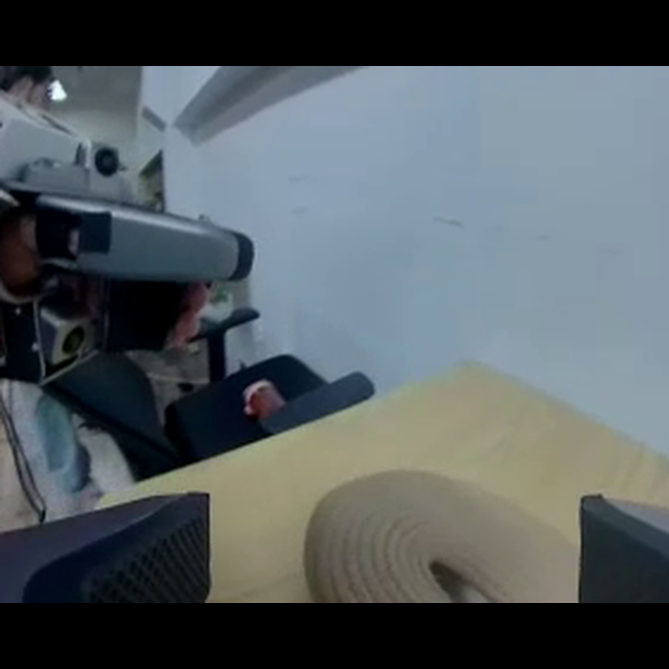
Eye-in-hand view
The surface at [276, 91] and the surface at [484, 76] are 81.8 centimeters apart.
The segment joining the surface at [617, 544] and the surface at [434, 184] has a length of 64.9 centimeters.
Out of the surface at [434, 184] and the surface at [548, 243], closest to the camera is the surface at [548, 243].
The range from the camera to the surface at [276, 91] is 104.5 centimeters.
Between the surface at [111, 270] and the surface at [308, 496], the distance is 29.8 centimeters.
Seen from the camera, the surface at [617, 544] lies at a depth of 5.4 centimeters.
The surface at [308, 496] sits 36.4 centimeters from the camera.
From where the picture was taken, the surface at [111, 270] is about 15.1 centimeters away.
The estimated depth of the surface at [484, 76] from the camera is 46.0 centimeters.
